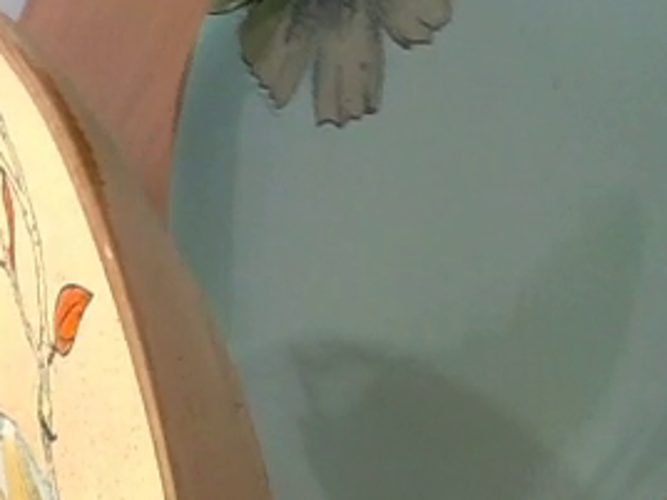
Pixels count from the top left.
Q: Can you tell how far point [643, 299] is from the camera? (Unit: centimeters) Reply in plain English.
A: Measured from the camera, point [643, 299] is 17.8 cm away.
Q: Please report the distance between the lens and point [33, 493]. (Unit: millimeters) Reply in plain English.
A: The estimated depth of point [33, 493] from the camera is 184 mm.
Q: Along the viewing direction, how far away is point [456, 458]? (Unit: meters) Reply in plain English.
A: The z-distance from the camera to point [456, 458] is 0.213 m.
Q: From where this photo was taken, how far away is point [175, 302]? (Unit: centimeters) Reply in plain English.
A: From where the picture was taken, point [175, 302] is about 9.4 cm away.
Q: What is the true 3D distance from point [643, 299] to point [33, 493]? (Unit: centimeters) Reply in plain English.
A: The vector from point [643, 299] to point [33, 493] has a length of 12.0 cm.
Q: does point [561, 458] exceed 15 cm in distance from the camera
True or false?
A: true
